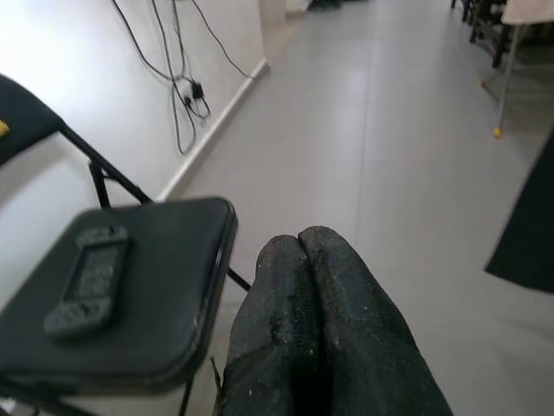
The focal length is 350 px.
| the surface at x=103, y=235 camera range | 64 cm |
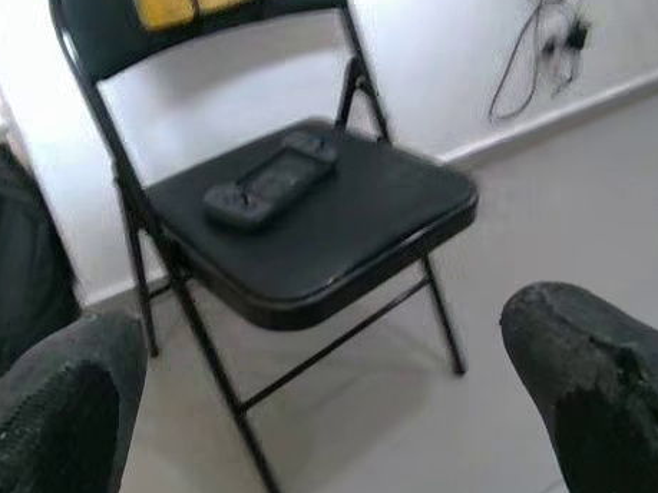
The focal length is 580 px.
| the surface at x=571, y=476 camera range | 9 cm |
